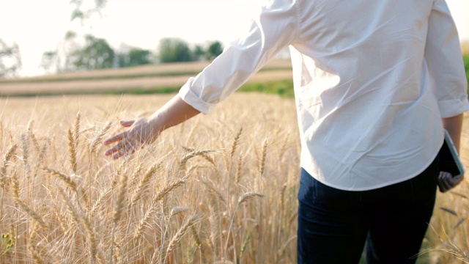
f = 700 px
The distance of the wheat ear located at (72, 150) from the tablet located at (450, 158) is about 1.01 meters.
The tablet appears at a camera distance of 1.92 meters.
The length of the wheat ear located at (72, 150) is about 0.11 meters.
The wheat ear located at (72, 150) is at a depth of 1.75 meters.
